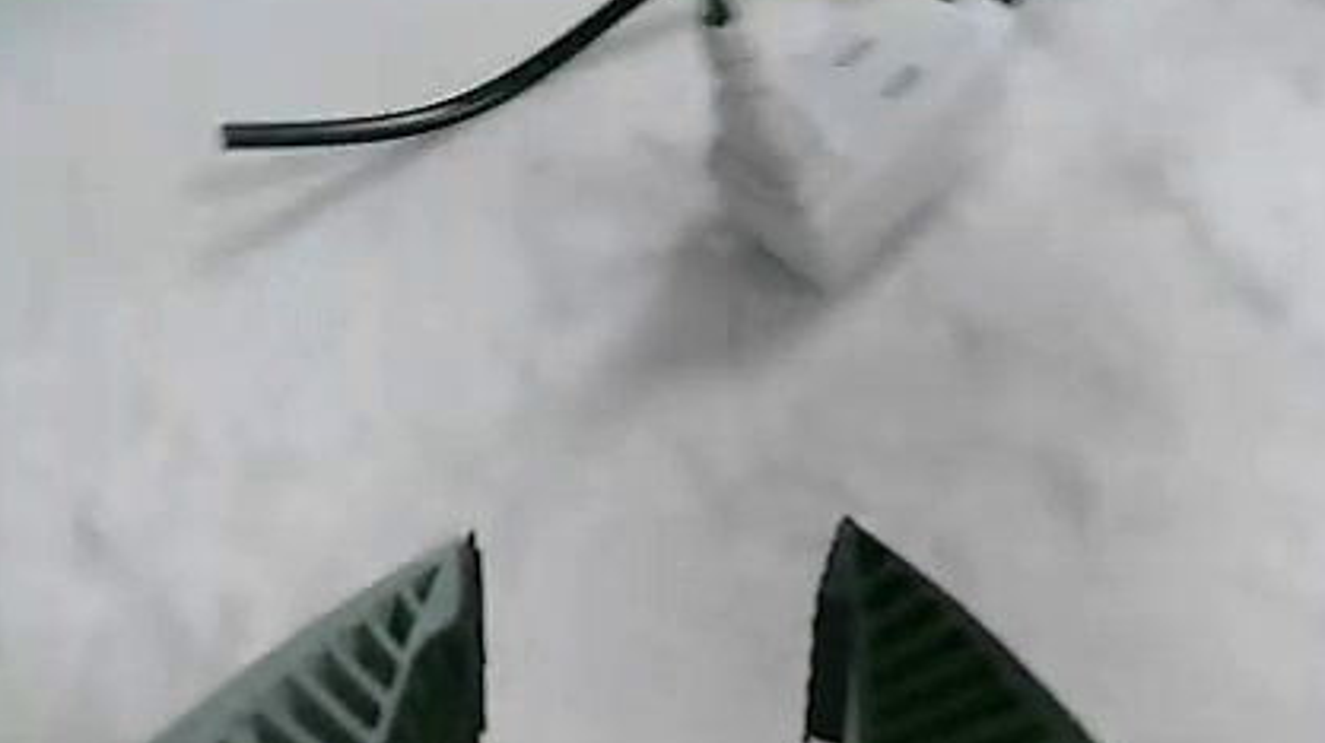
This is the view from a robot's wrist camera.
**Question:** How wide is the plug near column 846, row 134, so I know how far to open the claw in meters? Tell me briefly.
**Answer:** It's about 0.047 meters across.

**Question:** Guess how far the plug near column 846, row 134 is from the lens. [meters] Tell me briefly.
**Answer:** The depth is 0.232 meters.

